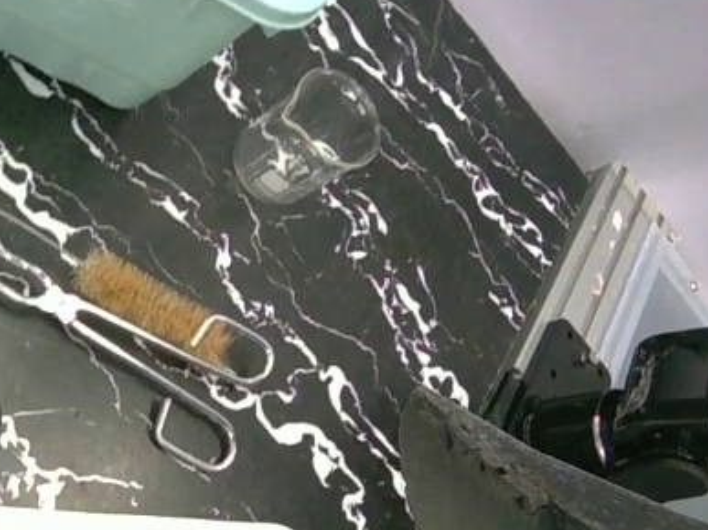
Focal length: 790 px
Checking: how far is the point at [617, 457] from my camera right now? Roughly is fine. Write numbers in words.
Nineteen inches

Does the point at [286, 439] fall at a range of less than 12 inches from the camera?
No

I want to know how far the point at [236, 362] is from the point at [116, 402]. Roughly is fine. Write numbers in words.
Three inches

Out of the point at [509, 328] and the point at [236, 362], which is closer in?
The point at [236, 362]

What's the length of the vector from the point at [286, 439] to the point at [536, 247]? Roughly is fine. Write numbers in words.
Eleven inches

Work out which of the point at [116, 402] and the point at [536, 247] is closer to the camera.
The point at [116, 402]

